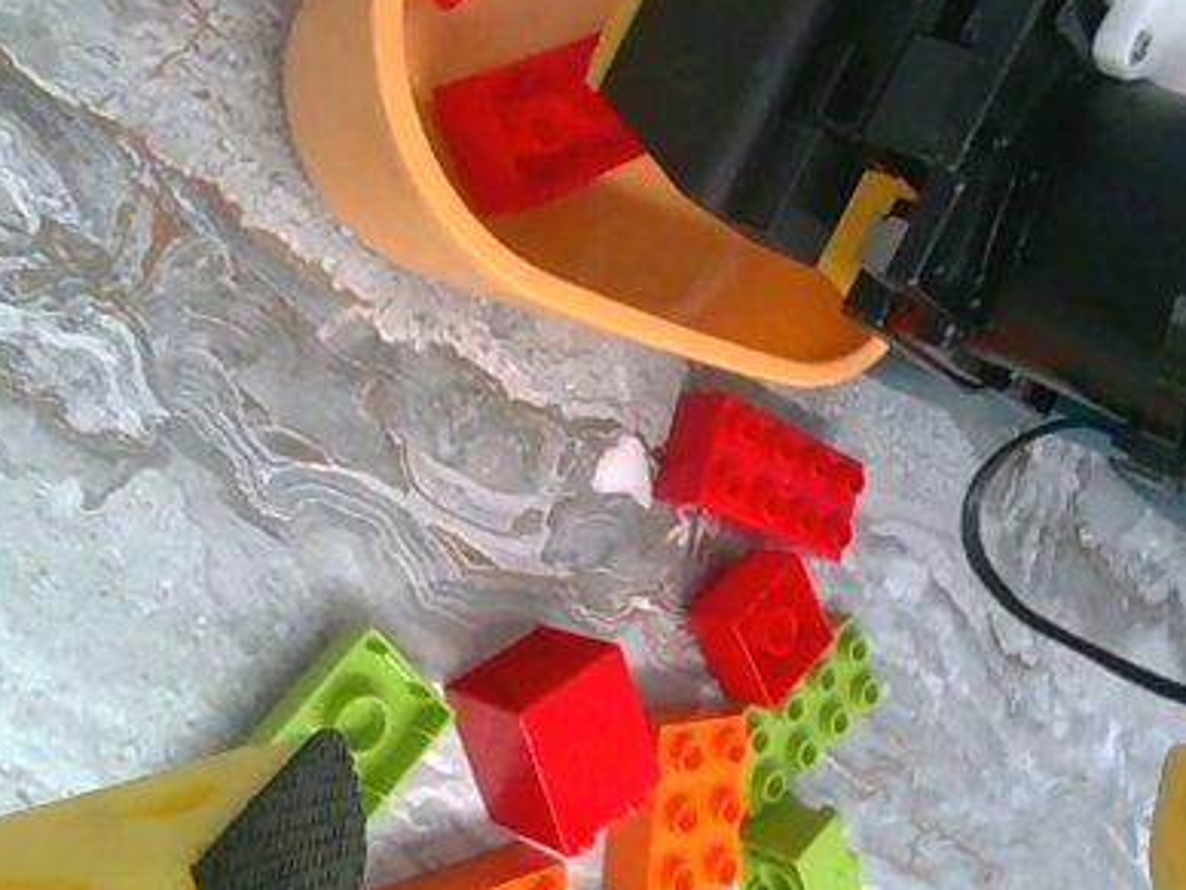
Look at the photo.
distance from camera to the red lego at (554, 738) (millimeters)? From where the picture was taken, the red lego at (554, 738) is about 270 millimetres away.
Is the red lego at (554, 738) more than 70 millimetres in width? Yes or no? no
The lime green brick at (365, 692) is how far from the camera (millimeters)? The depth of the lime green brick at (365, 692) is 258 millimetres.
